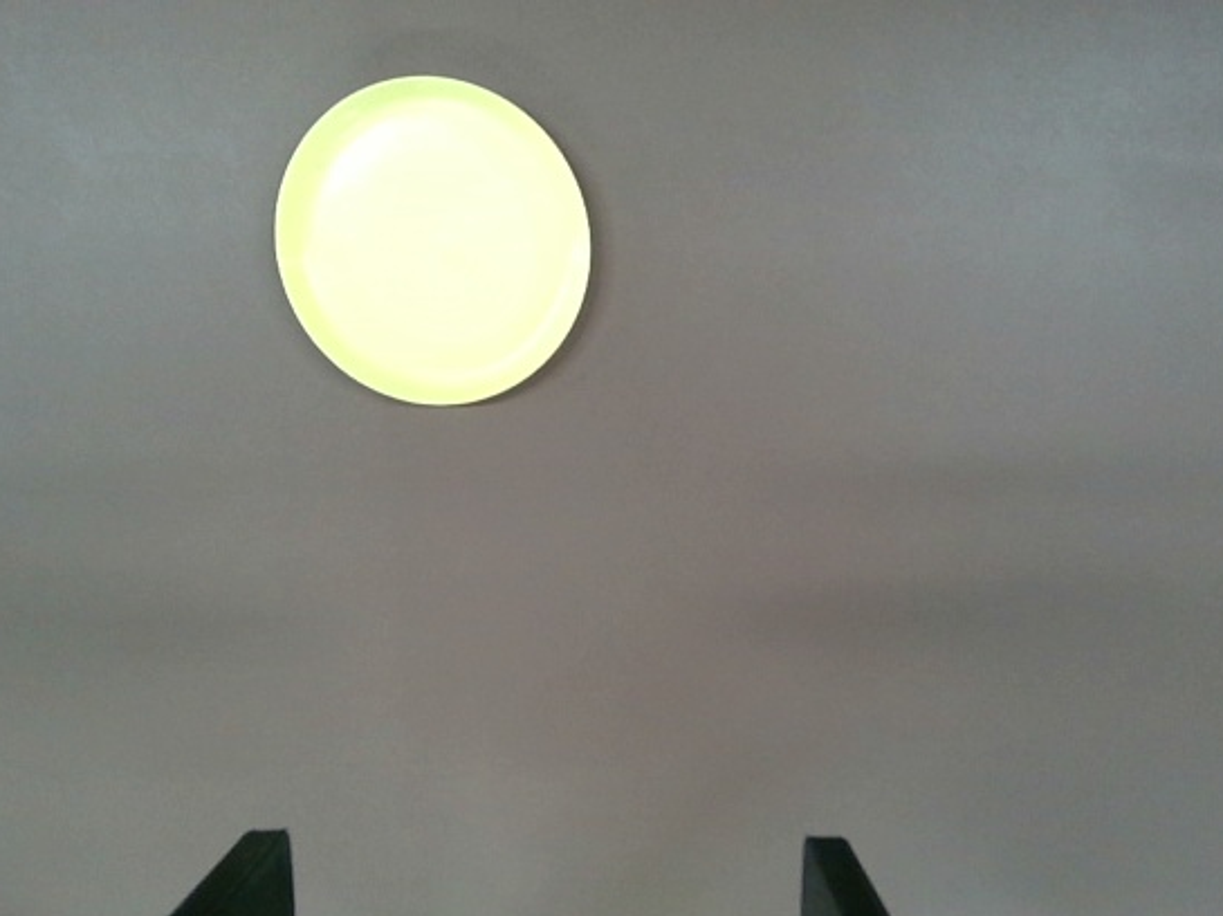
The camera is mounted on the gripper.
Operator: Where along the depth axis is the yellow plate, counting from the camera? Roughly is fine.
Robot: Approximately 522 millimetres.
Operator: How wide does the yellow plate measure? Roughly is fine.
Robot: Approximately 186 millimetres.
